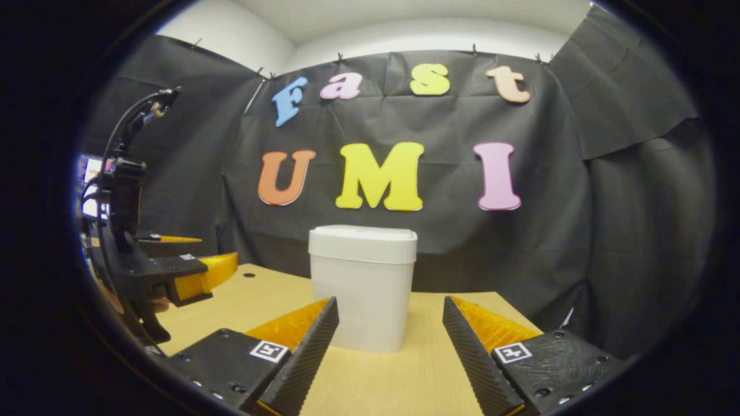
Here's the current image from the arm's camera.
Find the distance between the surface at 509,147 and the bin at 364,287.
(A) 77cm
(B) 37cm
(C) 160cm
A

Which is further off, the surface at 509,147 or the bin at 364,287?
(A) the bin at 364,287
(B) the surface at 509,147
B

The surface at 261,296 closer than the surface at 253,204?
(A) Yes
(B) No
A

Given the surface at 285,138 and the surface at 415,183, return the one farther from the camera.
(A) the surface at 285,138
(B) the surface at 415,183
A

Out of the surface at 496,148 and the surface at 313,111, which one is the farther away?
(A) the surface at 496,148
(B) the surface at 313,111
B

